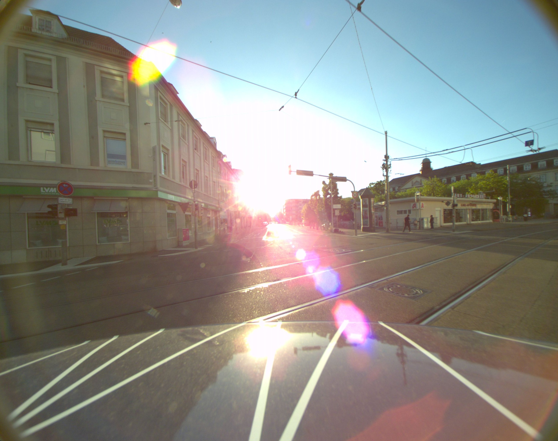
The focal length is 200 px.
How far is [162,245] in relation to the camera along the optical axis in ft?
41.3

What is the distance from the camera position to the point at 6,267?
898 centimetres

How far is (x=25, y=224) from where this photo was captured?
31.1 feet

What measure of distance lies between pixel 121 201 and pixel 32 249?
4.33m

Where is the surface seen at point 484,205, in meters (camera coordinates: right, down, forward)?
(33.36, -2.83, 31.94)

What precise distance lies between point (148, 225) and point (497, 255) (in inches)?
692

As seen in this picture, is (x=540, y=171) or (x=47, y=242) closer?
(x=47, y=242)

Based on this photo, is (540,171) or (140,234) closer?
(140,234)

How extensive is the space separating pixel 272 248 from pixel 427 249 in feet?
28.2

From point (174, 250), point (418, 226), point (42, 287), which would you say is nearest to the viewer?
point (42, 287)

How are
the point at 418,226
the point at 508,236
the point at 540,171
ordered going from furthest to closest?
the point at 540,171 > the point at 418,226 > the point at 508,236

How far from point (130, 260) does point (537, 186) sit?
10019 centimetres

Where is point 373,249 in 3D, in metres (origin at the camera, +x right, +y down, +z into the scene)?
(5.23, 1.48, 10.99)

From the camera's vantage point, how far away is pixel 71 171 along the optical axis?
1026 cm

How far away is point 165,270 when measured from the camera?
7.54 meters

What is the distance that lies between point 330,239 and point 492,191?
4033cm

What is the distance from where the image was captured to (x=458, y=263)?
714cm

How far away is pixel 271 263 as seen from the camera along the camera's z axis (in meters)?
8.00

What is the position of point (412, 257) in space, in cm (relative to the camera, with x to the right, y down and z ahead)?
(561, 147, 828)

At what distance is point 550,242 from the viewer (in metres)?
12.1

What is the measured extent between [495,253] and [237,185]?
3893cm

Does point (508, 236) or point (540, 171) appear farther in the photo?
point (540, 171)

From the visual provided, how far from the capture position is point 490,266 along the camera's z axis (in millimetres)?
6563
